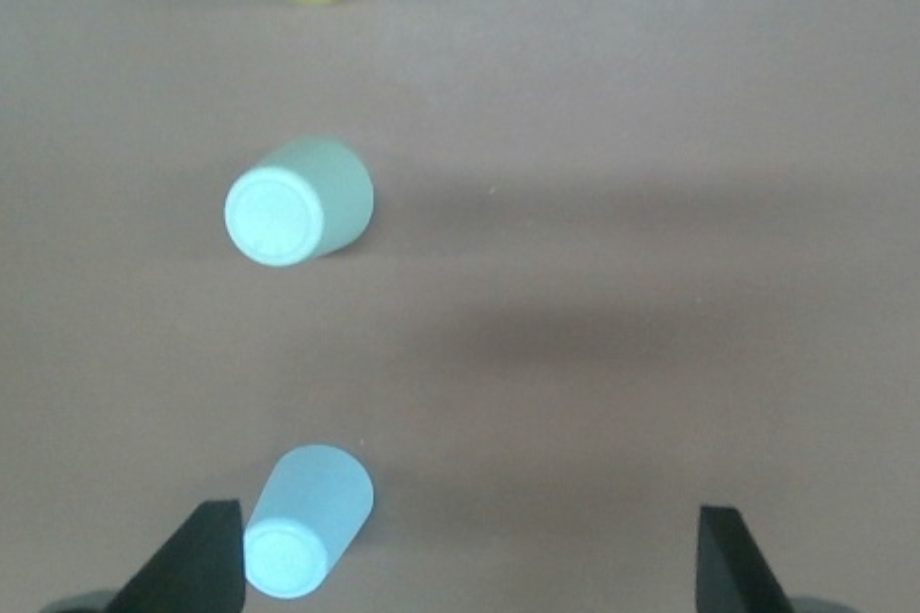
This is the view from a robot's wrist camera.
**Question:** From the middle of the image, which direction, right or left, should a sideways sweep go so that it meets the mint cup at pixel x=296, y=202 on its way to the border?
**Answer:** left

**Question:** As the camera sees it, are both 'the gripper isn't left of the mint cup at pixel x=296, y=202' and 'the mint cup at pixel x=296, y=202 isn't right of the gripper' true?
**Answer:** yes

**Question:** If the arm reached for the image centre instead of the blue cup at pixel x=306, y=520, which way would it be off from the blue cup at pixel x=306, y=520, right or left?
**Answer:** right

